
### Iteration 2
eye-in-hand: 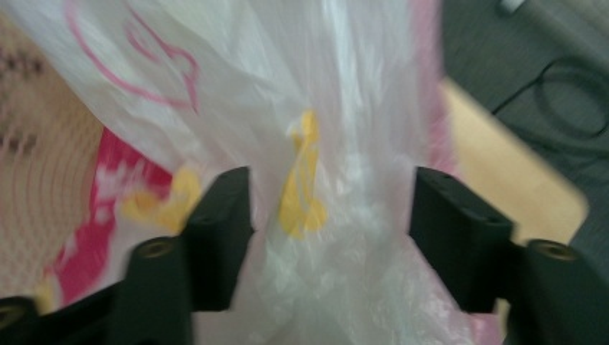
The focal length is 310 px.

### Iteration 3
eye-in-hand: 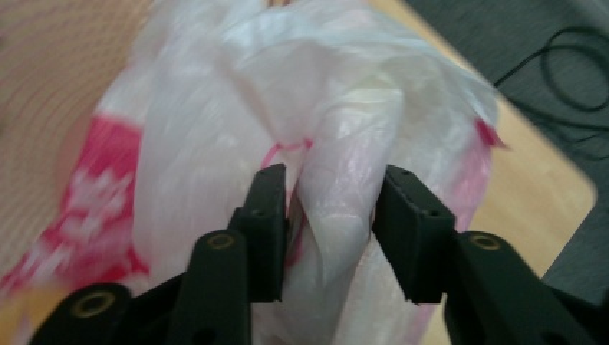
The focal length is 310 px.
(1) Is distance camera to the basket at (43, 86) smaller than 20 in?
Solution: Yes.
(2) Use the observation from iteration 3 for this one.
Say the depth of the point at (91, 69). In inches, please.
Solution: 13.3 in.
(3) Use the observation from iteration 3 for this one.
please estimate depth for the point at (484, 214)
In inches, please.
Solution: 14.3 in.
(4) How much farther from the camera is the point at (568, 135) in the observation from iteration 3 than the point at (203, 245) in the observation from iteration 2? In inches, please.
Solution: 39.9 in.
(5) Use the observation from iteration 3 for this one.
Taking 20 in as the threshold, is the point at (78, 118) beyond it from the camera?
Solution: No.
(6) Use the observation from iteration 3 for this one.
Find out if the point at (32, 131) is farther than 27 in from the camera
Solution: No.
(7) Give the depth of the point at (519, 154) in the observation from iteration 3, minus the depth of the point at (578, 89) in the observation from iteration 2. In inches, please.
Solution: -31.5 in.
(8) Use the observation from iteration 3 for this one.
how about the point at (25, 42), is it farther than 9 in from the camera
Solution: Yes.
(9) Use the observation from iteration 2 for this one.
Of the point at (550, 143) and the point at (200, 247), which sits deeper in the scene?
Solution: The point at (550, 143).
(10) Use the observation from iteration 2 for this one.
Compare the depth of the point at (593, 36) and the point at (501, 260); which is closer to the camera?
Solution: The point at (501, 260).
